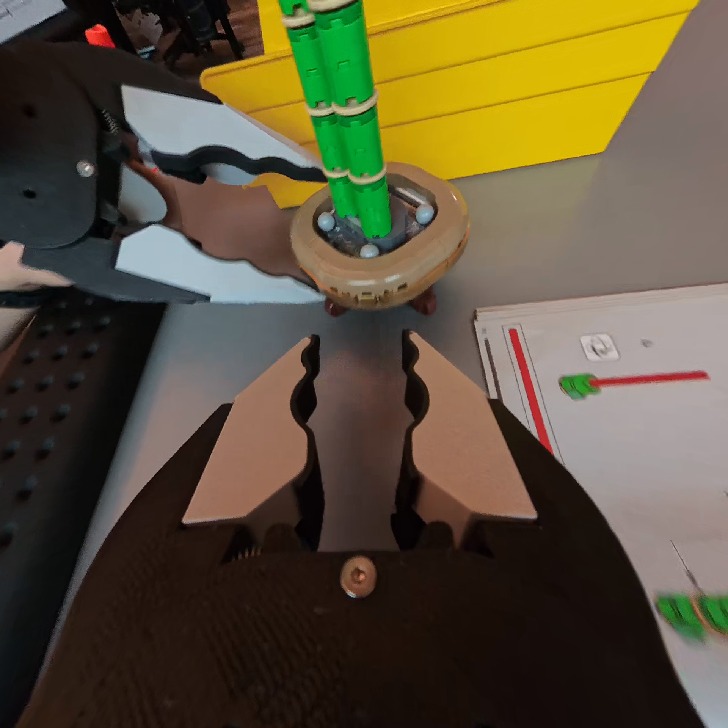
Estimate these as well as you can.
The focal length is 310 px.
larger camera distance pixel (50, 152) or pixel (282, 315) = Pixel (282, 315)
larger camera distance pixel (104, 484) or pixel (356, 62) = Pixel (104, 484)
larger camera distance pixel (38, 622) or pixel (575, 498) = Pixel (38, 622)
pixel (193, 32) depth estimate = 218 centimeters
